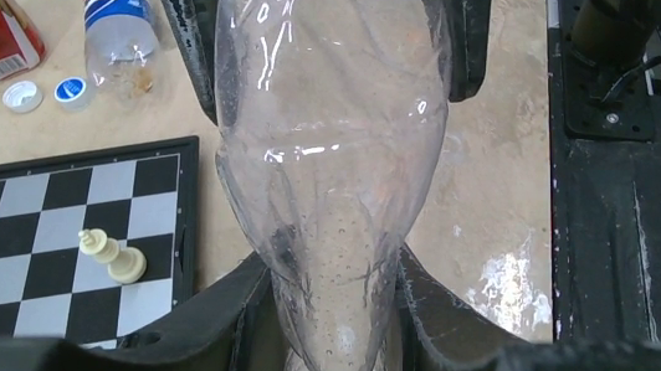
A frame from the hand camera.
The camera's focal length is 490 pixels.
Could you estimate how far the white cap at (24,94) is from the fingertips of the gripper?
The white cap at (24,94) is 449 mm away.
